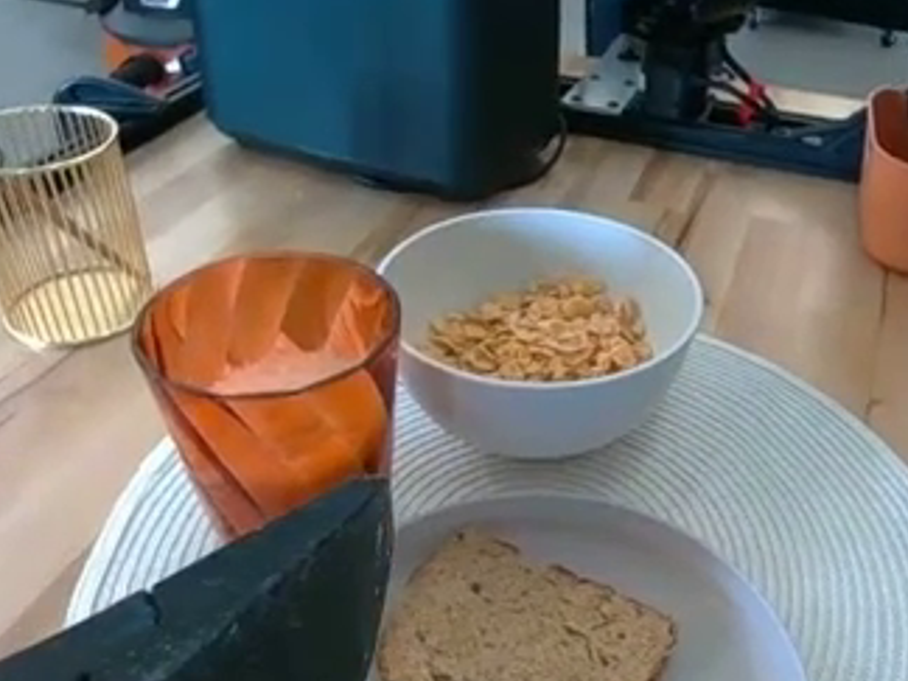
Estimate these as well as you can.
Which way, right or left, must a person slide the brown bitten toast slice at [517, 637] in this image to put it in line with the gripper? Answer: right
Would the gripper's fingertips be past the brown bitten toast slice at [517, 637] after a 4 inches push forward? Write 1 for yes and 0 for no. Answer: 0
